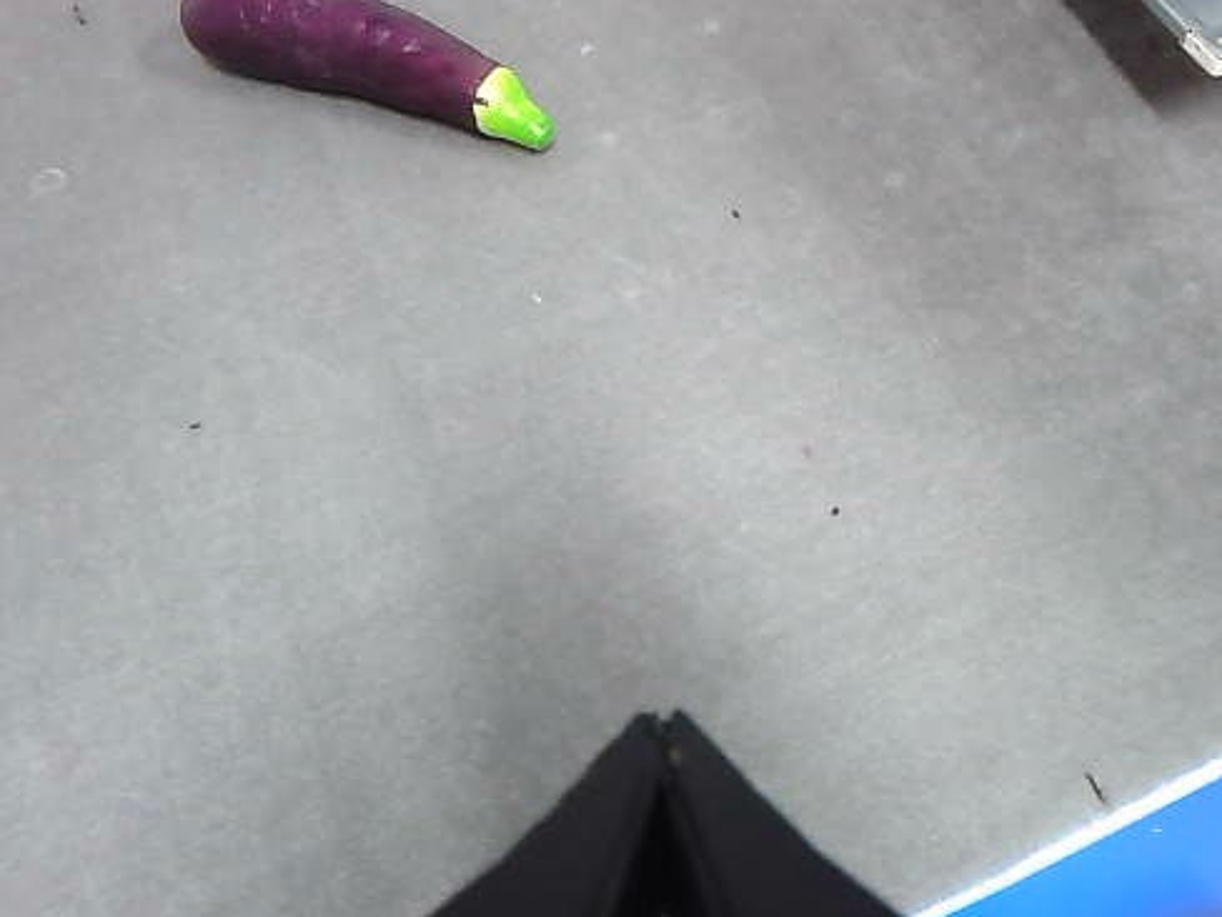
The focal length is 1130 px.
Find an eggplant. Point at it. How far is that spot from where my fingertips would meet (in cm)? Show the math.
Where the fingertips would meet: at (669, 793), depth ≈ 12.3 cm
Eggplant: at (364, 51), depth ≈ 44.9 cm
Forward = object depth − fingertip depth = 44.9 − 12.3 = 32.6 cm
Right of the fingertips ≈ -11.7 cm
Down from the fingertips ≈ -21.4 cm
Distance = √(forward² + right² + down²) = √(32.6² + (-11.7)² + (-21.4)²) = 40.7 cm
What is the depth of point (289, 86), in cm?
48.3
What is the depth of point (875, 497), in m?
0.377
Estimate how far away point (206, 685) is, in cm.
36.5
